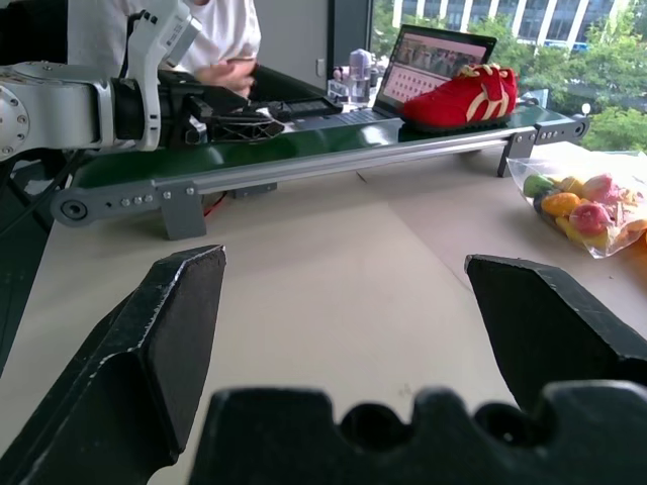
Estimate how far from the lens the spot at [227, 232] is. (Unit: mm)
464 mm

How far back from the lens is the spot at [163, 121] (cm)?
33.6 cm

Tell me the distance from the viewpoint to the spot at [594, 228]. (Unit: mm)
393 mm

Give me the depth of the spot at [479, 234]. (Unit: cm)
47.1 cm

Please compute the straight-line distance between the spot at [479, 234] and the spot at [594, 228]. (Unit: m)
0.115 m

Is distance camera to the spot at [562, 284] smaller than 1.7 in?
no

